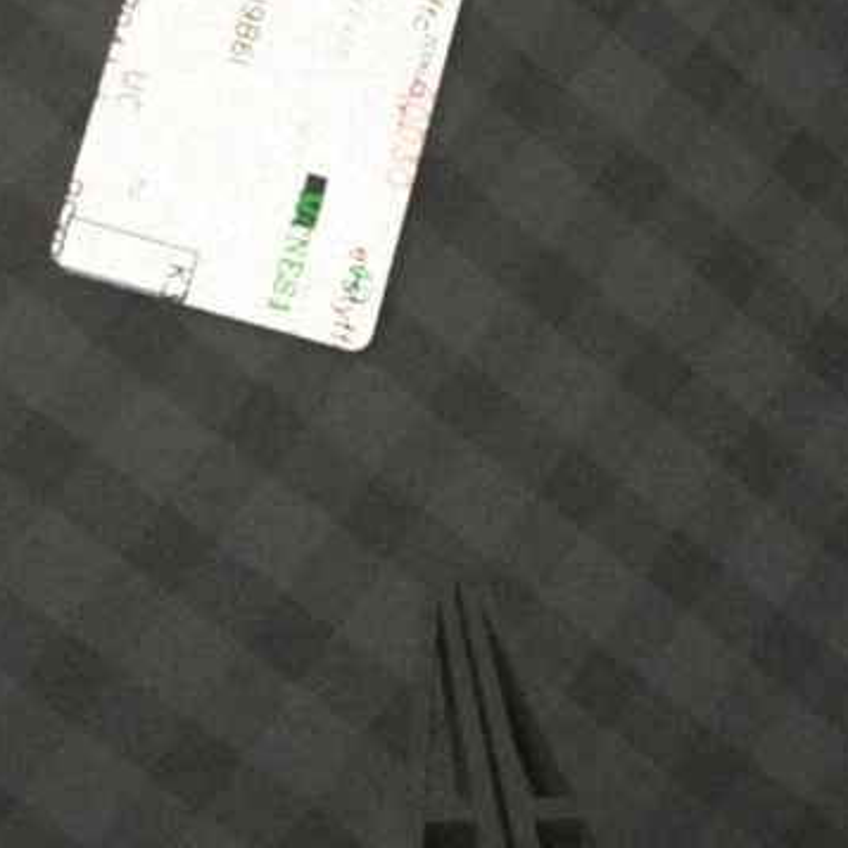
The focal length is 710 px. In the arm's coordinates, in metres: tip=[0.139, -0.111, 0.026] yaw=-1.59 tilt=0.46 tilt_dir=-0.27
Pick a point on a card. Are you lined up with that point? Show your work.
Card: pixel (264, 124)
Where the gripper would land: (388, 531)
Gap right in the picture ≈ -0.020 m
Gap up in the picture ≈ 0.070 m
Picture right, in the arm's axes = (cos(yaw), sin(yaw)) = (cos(-1.59), sin(-1.59)) = (-0.019, -1.000)
Picture up, in the arm's axes = (-sin(yaw), cos(yaw)) = (1.000, -0.019)
Move = gap right * picture right + gap up * picture up = -0.020 * (-0.019, -1.000) + 0.070 * (1.000, -0.019) = (0.070, 0.019) m
Target = tip + move = (0.139, -0.111) + (0.070, 0.019) = (0.209, -0.092) m
Length of the move = sqrt(0.070^2 + 0.019^2) = 0.073 m
Lined up (within 0.02 m)? 0.073 >= 0.02, so no
